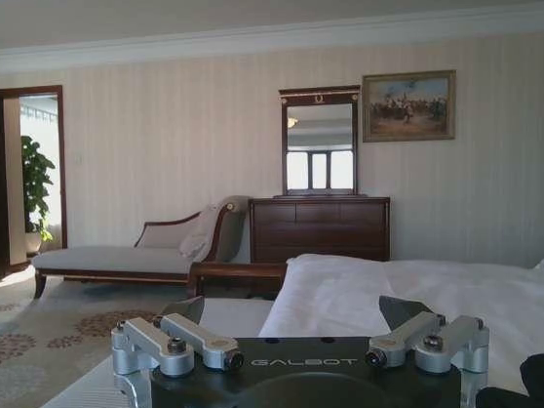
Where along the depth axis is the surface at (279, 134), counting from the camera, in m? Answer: 3.585m
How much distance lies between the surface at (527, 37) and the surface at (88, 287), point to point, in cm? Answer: 444.7cm
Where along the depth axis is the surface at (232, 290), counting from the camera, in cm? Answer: 343.1cm
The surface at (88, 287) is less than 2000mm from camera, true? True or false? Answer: false
